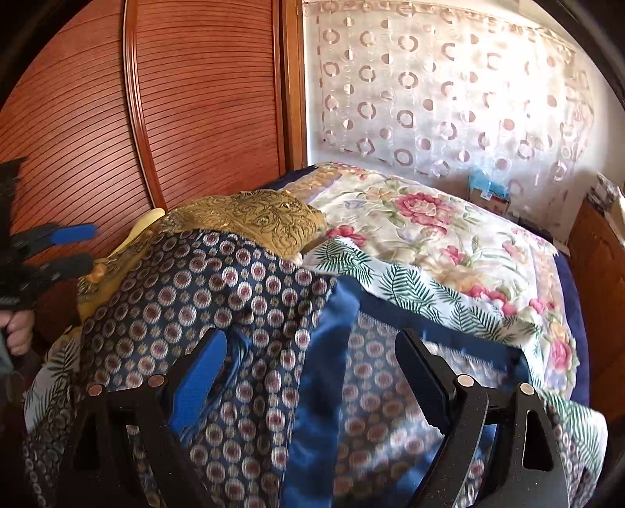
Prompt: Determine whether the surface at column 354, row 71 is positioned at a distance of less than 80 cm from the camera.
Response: nope

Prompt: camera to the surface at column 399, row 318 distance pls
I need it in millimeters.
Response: 225 mm

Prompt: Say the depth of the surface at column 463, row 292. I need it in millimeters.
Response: 578 mm

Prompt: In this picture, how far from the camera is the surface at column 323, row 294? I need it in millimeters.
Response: 217 mm

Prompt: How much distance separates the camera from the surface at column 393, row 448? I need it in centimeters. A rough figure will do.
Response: 13 cm

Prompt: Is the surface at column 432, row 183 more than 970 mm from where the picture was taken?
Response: yep

